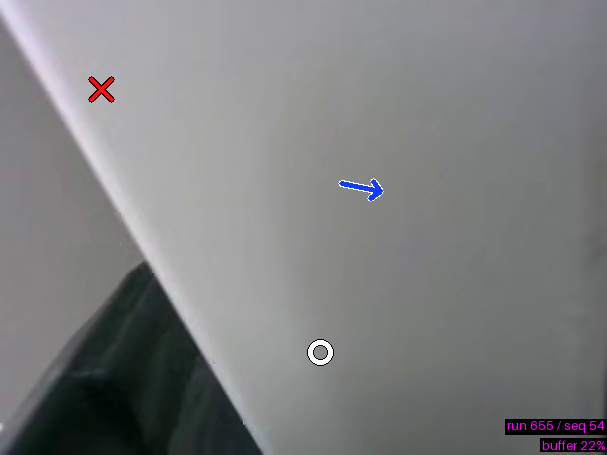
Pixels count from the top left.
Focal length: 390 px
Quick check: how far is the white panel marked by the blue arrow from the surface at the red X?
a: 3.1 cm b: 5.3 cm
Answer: a
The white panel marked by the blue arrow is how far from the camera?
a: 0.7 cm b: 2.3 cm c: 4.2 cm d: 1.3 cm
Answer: c
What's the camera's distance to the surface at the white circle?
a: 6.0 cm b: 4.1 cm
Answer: a
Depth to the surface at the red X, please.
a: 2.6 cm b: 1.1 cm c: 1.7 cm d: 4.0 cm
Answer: d
